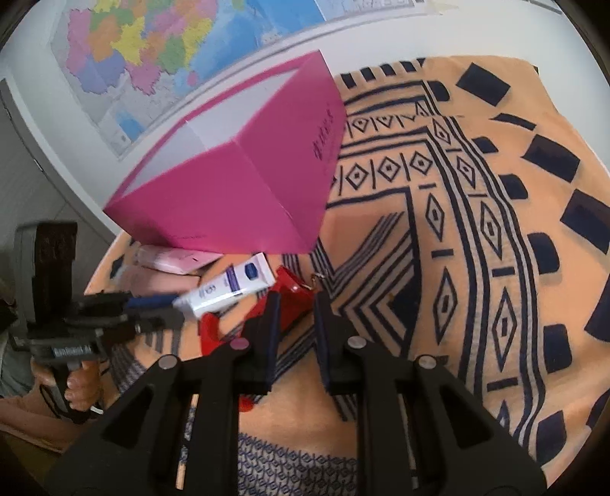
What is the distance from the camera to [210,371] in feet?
0.20

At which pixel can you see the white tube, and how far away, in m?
(229, 290), 0.174 m

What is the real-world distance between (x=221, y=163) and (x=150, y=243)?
9.25 inches

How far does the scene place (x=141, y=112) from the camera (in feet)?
1.45

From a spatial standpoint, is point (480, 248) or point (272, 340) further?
point (480, 248)

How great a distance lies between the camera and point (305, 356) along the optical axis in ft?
0.42

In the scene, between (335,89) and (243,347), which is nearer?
(243,347)

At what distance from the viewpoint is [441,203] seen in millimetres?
151

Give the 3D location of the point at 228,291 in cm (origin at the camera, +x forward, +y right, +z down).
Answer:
(17.4, -5.2, 4.0)

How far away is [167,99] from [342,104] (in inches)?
15.35

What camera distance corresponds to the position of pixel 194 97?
384 millimetres

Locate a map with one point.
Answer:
(153, 50)

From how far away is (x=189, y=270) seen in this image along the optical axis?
195 millimetres

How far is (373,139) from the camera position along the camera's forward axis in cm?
24.2

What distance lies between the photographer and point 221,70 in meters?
0.33

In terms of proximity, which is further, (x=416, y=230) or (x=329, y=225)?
(x=329, y=225)

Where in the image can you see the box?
(244,183)

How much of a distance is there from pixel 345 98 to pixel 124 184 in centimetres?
35.3

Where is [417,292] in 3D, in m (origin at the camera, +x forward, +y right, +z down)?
(0.123, 0.072, 0.031)

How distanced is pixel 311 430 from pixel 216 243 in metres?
0.17
